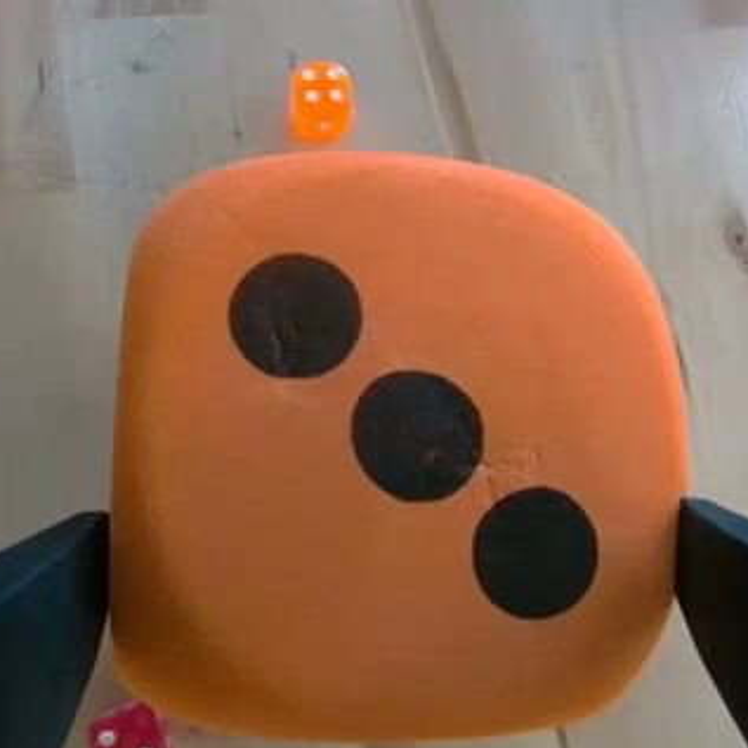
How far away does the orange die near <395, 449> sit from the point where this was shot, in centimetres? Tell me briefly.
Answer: From where the picture was taken, the orange die near <395, 449> is about 10 cm away.
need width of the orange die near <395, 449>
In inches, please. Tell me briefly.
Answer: Width-wise, the orange die near <395, 449> comes in at 3 in.
